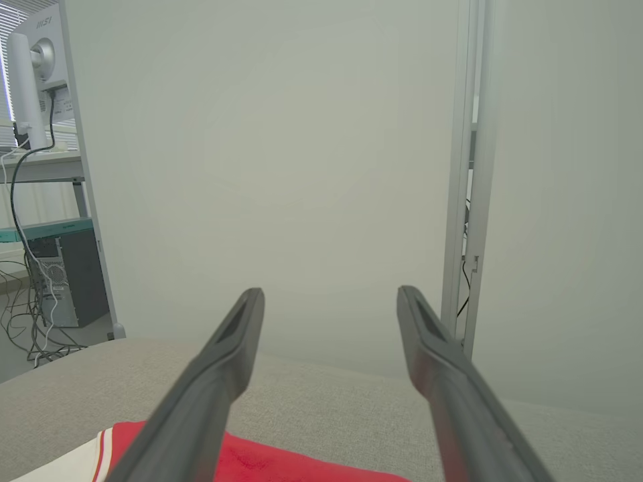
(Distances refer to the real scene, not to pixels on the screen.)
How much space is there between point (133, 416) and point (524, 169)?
0.71 metres

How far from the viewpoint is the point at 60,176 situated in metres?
1.19

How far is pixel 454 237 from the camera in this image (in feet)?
2.15

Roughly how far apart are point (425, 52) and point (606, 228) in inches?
17.57

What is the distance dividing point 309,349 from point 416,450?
1.653 ft

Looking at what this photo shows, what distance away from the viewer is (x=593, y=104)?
1.781ft

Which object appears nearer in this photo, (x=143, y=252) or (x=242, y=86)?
(x=242, y=86)

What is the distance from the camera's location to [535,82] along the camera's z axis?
57.0 cm

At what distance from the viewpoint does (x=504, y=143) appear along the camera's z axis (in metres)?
0.60

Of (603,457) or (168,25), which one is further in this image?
(168,25)

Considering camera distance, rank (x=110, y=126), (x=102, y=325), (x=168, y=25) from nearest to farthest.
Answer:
1. (x=168, y=25)
2. (x=110, y=126)
3. (x=102, y=325)

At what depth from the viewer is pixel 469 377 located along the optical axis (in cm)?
7.0

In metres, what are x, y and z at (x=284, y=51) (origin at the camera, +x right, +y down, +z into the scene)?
(-0.075, -0.389, 0.709)

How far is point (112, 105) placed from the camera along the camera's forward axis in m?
0.88

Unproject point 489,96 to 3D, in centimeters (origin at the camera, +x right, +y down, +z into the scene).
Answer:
(30.0, -25.7, 60.2)

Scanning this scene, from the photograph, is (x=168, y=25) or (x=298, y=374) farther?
(x=168, y=25)

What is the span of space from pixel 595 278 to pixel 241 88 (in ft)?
2.62

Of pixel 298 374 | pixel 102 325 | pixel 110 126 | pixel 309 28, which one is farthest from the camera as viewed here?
pixel 102 325

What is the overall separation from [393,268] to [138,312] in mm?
767

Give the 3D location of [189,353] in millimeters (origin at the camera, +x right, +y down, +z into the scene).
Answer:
(-229, 194, 562)

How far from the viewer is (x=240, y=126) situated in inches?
30.29

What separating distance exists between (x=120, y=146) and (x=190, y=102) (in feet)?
0.83

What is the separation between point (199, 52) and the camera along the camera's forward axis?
2.531 feet
